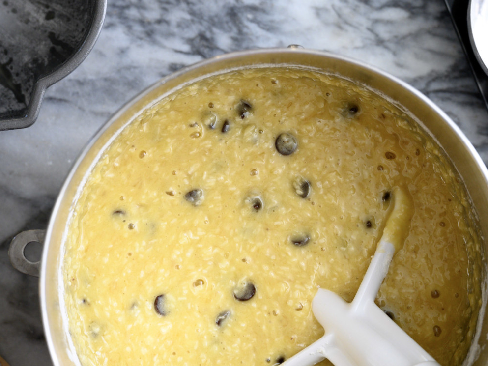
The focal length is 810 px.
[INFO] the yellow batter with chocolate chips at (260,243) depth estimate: 369 mm.
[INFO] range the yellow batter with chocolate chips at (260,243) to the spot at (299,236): 18 mm.
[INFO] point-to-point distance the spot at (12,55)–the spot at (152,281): 116 mm.
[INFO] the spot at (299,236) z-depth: 368 mm.
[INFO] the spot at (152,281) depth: 359 mm.
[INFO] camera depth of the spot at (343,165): 367 mm.
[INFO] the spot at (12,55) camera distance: 352 mm.
